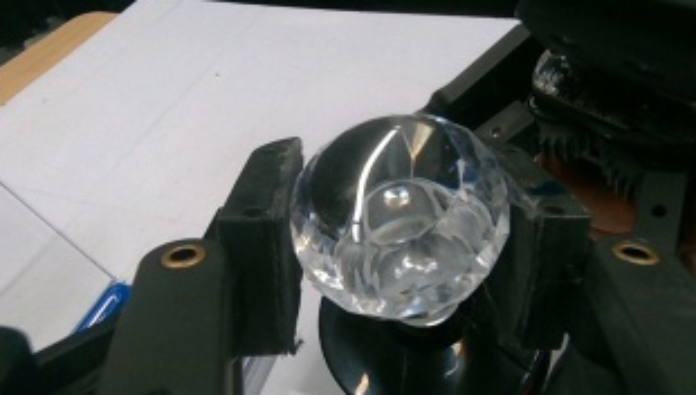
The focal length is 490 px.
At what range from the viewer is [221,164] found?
32.8 cm

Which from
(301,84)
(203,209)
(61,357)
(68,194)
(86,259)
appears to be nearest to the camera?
(61,357)

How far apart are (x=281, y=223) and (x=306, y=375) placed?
15.4cm

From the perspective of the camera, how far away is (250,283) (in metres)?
0.085

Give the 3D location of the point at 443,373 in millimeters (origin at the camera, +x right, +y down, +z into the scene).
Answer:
(23, 42, 115)

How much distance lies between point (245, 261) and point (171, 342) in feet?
0.079

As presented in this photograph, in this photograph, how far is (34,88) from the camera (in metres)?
0.423

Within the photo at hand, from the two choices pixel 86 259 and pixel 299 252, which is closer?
pixel 299 252

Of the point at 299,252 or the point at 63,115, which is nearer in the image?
the point at 299,252

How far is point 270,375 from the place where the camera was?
22.0 cm

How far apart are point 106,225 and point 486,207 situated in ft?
0.893

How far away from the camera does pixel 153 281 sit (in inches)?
2.85

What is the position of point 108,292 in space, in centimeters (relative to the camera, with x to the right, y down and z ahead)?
(-11.7, 4.7, 24.0)

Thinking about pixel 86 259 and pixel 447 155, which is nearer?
pixel 447 155

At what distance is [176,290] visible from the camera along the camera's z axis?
7.0 centimetres

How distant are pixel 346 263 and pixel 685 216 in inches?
3.96

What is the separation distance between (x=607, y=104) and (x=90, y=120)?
37.1 cm

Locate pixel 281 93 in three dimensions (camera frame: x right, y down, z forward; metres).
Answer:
(-0.051, -0.080, 0.381)

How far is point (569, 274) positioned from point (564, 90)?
74mm

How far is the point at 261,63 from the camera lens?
0.414 meters

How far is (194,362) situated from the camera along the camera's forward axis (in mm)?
58

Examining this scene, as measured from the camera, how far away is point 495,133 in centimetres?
14.9

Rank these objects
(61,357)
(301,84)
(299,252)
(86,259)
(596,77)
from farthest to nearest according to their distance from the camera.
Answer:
(301,84) → (86,259) → (596,77) → (299,252) → (61,357)
